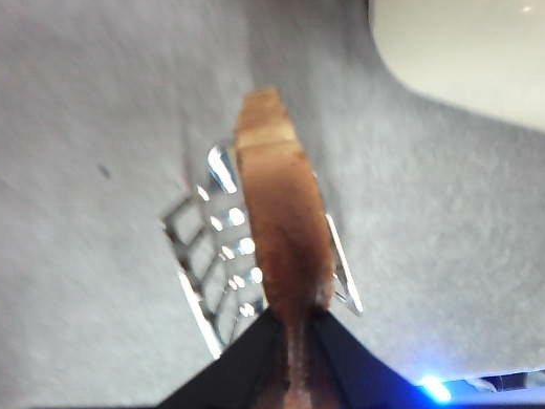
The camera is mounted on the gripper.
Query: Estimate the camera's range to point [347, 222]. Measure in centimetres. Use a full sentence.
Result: The distance from the camera to point [347, 222] is 29.1 cm.
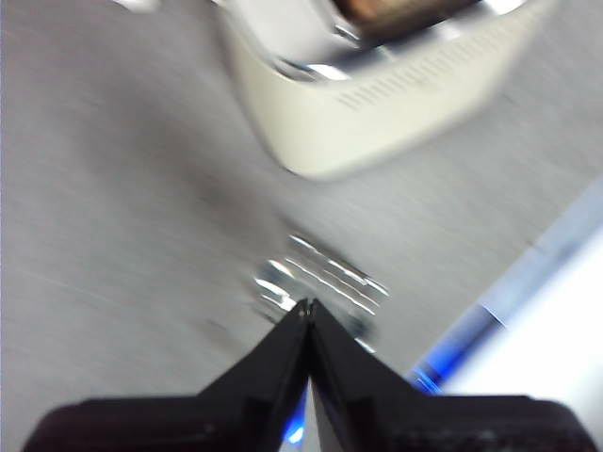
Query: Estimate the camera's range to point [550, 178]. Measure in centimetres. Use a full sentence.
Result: The distance from the camera to point [550, 178] is 44.7 cm.
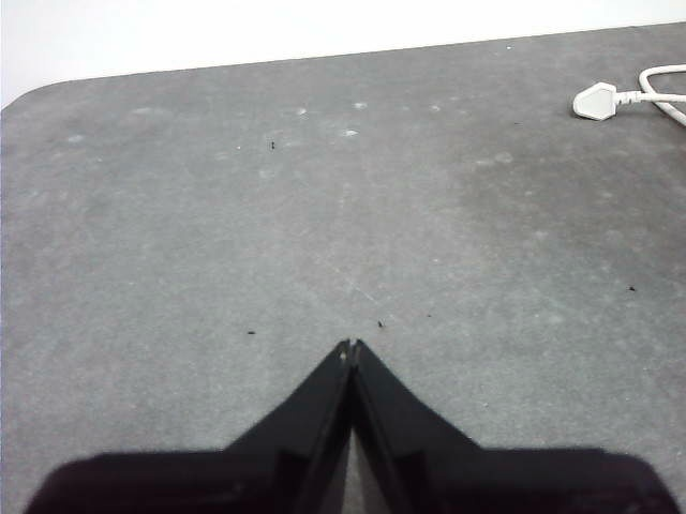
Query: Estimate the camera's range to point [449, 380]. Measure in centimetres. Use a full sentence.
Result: The distance from the camera to point [449, 380] is 23.8 cm.
